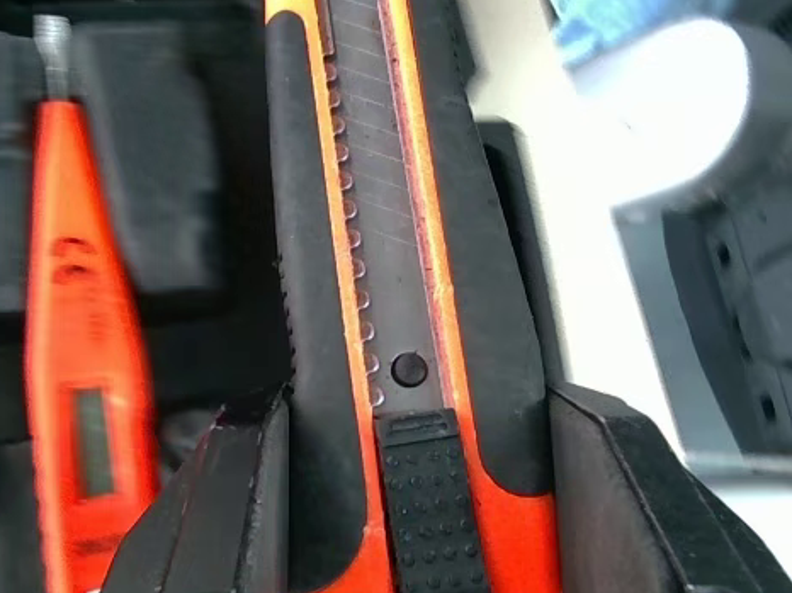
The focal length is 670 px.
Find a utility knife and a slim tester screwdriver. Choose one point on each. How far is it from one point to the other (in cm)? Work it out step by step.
Utility knife: pixel (401, 386), depth ≈ 9.3 cm
Slim tester screwdriver: pixel (79, 386), depth ≈ 10.0 cm
Difference in the image plane ≈ 4.8 cm
Depth difference = 10.0 - 9.3 = 0.7 cm
Total distance = √(difference in the image plane² + depth difference²) = √(4.8² + 0.7²) = 4.9 cm
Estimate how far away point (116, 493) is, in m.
0.096
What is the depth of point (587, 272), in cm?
15.1
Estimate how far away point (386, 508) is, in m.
0.090
